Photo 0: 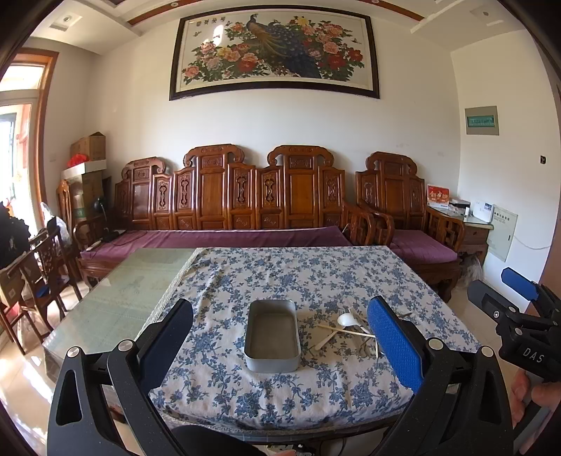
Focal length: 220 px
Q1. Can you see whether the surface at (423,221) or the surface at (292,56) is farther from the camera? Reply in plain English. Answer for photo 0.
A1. My answer is the surface at (423,221).

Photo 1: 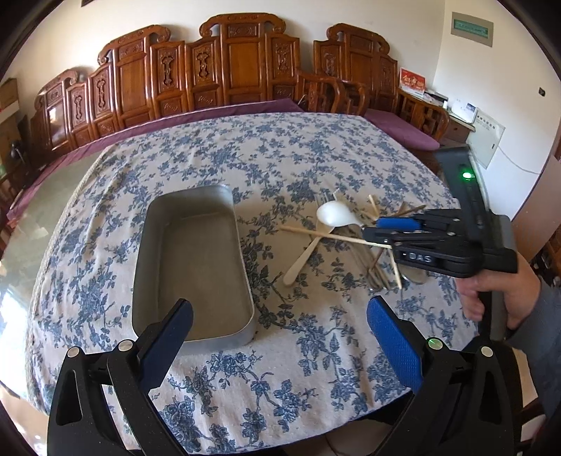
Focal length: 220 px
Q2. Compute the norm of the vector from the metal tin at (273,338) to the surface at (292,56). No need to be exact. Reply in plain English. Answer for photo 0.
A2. Close to 2.0 m.

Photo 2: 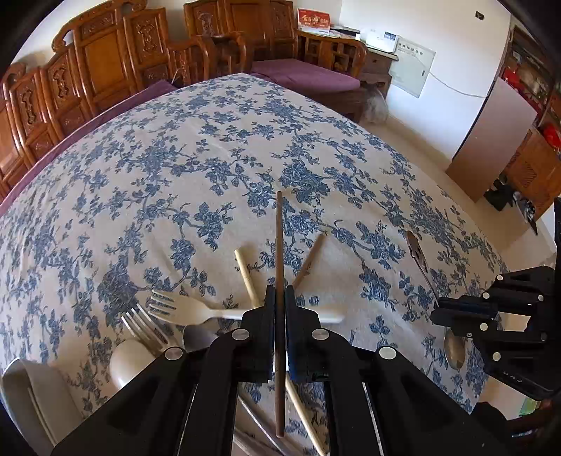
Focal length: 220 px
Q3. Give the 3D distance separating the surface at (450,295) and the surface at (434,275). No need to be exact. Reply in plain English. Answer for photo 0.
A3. Roughly 0.4 m.

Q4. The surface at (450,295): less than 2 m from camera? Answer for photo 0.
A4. yes

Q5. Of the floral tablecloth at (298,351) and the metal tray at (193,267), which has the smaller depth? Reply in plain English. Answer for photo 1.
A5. Pretty sure it's the floral tablecloth.

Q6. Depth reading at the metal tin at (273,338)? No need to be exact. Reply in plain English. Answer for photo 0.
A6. 0.5 m from the camera.

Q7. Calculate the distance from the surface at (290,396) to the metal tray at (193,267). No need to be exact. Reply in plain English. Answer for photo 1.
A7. Roughly 0.2 m in a straight line.

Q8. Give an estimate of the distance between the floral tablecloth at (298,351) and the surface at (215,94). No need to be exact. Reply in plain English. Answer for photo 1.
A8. roughly 1.4 m

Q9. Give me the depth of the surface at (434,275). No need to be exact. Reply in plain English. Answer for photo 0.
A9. Approximately 1.2 m.

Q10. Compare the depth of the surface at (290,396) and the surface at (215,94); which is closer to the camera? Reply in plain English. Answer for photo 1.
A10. Looks like the surface at (290,396).

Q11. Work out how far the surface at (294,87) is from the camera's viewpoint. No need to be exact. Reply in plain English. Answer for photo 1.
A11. Its depth is about 1.1 m.

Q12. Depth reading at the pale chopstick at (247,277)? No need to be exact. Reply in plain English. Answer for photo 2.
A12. It's 0.2 m away.

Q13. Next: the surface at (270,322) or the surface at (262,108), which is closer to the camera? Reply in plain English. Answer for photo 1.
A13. The surface at (270,322) sits closer.

